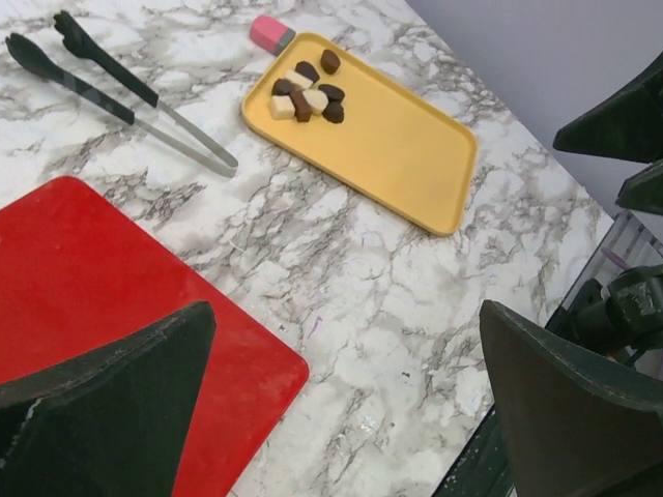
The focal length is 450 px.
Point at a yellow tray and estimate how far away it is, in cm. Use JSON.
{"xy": [397, 150], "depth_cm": 61.1}
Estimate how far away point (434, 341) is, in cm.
49.7
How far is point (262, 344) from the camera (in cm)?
34.6
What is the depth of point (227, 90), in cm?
53.7
